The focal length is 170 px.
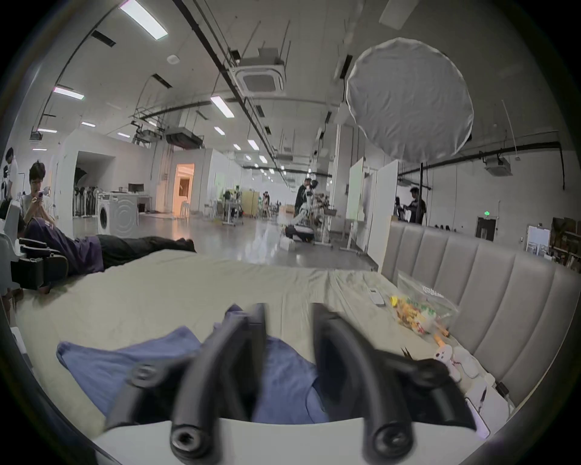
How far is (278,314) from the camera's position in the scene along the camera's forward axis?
0.545 metres

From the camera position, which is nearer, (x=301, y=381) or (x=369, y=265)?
(x=301, y=381)

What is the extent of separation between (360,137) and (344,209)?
2.936 meters

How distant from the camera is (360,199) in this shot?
11.945ft

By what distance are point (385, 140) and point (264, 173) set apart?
7.236 metres

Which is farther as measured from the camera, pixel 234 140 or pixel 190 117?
pixel 234 140

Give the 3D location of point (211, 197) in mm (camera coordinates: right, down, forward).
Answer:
(-3354, -1489, 6736)

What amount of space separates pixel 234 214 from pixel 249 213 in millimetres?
1057

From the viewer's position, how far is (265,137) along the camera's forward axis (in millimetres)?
7214

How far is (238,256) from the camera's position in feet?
8.764

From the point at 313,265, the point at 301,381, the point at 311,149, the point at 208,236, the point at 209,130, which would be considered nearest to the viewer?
the point at 301,381

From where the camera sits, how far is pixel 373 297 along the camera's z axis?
0.680 meters

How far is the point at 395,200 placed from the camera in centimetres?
225.1

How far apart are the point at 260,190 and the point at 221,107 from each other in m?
4.253

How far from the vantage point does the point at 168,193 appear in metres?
6.303

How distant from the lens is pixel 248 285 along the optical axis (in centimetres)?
72.4

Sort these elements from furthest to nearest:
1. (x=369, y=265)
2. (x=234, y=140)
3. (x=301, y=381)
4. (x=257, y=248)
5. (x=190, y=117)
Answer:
(x=234, y=140), (x=190, y=117), (x=257, y=248), (x=369, y=265), (x=301, y=381)

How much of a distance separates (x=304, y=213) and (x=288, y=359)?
386.0cm

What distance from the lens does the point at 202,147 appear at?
20.939 ft

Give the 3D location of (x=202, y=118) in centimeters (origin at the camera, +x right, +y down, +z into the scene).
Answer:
(-377.3, -487.0, 563.8)

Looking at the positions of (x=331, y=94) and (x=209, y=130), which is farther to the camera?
(x=209, y=130)

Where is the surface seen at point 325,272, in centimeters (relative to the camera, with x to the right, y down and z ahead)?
(20.3, 23.4, 98.8)

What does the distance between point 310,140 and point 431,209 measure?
6.851 metres
